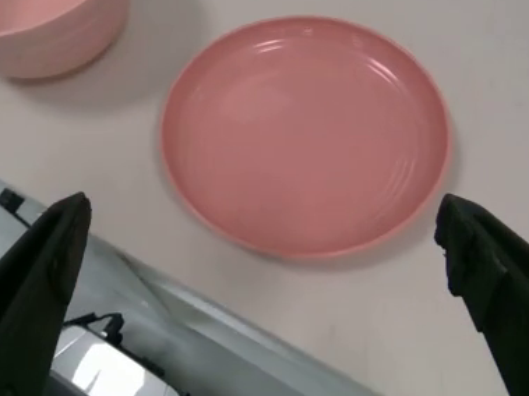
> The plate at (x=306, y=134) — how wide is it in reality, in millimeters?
171
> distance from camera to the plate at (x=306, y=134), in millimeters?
287
